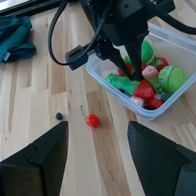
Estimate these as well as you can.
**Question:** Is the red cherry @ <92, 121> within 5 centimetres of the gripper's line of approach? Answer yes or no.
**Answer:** No.

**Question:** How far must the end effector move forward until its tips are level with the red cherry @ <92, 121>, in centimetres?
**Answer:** 20.3

